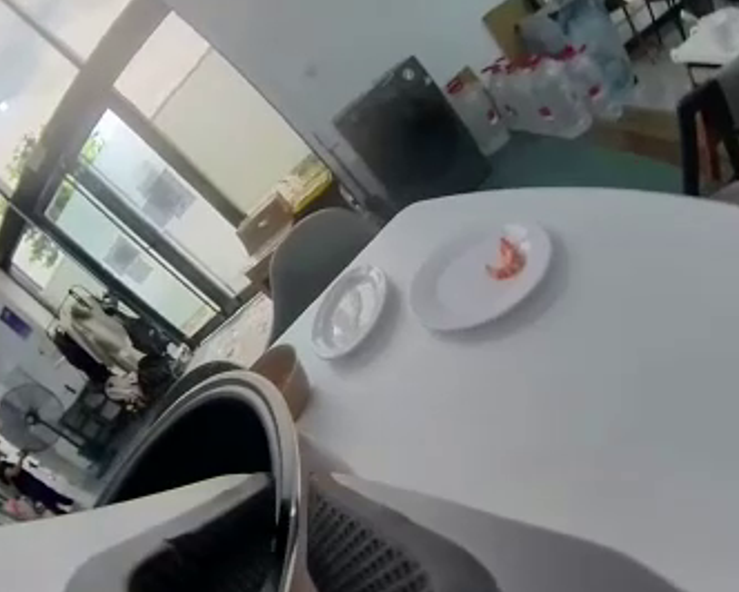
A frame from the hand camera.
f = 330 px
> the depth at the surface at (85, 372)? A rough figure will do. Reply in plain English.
Its depth is about 315 centimetres.
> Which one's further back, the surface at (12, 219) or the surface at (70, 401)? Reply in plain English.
The surface at (70, 401) is the farther one.
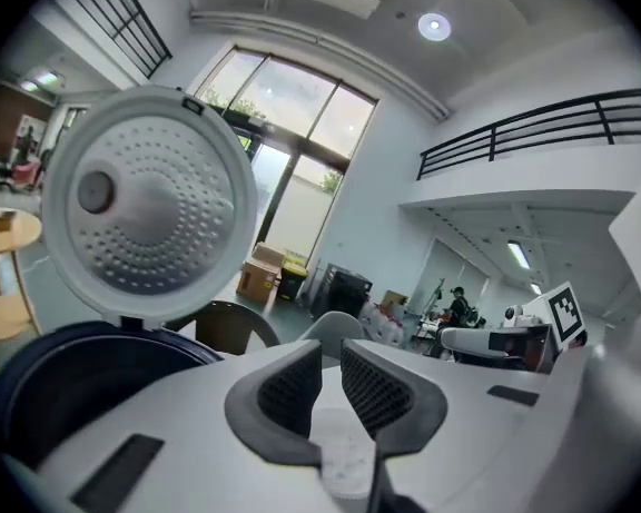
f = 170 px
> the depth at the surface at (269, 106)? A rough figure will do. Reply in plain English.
Its depth is about 286 centimetres.
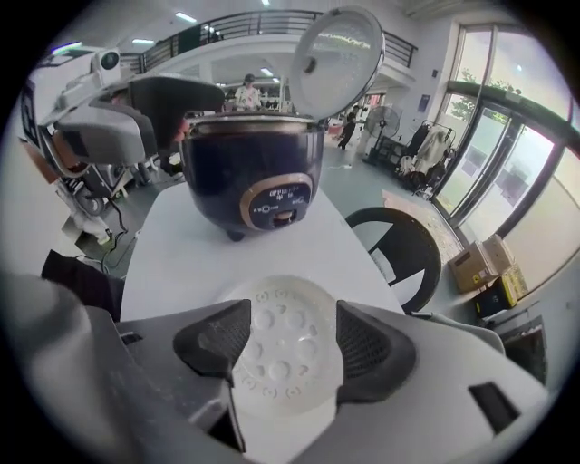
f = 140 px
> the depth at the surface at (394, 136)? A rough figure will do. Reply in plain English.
Its depth is about 311 centimetres.
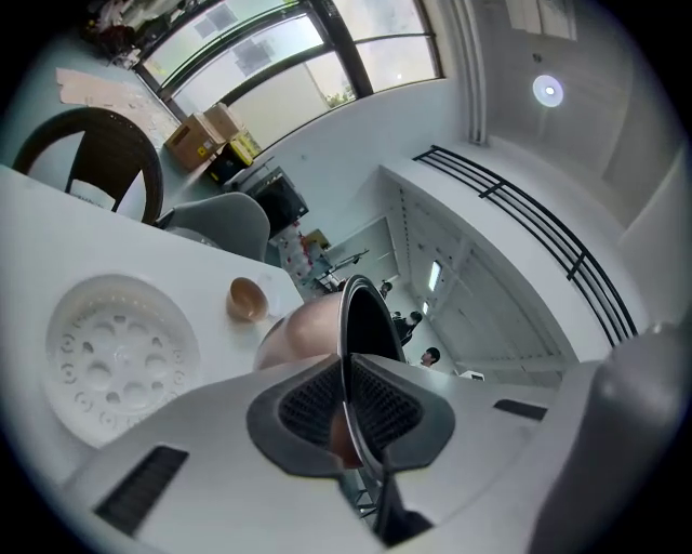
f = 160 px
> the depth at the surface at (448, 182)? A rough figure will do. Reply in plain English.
Its depth is about 210 centimetres.
